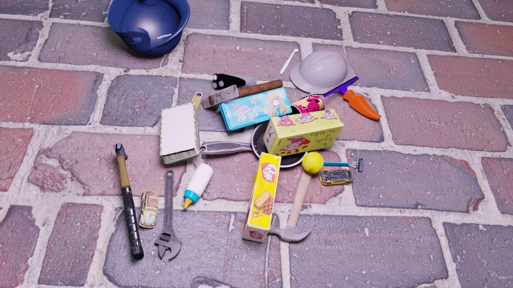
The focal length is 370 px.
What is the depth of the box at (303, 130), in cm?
113.0
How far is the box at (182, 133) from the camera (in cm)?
113.4
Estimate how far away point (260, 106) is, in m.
1.186
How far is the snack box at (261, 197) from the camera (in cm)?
104.1
